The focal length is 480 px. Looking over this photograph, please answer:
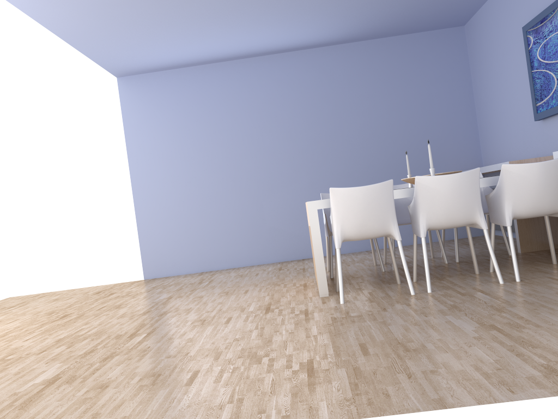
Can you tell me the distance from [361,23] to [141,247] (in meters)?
3.92

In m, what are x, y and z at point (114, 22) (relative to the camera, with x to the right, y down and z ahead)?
(-1.60, -1.81, 4.69)

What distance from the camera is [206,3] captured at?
4547 mm

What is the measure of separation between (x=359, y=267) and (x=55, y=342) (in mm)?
2854

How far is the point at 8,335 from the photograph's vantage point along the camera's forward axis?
3.77 meters

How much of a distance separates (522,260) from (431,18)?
323cm

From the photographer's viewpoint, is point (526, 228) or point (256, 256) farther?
point (256, 256)

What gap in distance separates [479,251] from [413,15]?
110 inches

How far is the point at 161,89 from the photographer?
637 cm

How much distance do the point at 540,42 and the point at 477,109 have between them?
1.84m

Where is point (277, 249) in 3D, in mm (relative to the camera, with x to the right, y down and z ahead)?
(-18, 524, 6322)

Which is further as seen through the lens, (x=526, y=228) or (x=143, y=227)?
(x=143, y=227)

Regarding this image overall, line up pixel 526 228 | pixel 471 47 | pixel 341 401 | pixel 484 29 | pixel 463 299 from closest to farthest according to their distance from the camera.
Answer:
pixel 341 401, pixel 463 299, pixel 526 228, pixel 484 29, pixel 471 47

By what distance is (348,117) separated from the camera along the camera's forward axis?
6.26m

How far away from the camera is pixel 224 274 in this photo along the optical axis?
5837 mm

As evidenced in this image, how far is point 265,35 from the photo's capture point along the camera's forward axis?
5593 mm

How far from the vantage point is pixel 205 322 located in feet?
10.7

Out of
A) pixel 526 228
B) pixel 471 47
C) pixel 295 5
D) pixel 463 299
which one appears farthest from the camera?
pixel 471 47

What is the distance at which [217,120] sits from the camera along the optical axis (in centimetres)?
634

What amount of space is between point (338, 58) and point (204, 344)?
4.63 m

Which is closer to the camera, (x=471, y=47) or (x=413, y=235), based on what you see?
(x=413, y=235)

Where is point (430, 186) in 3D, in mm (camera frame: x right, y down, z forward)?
(1030, -154, 3292)

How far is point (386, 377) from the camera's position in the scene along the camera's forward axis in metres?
1.85
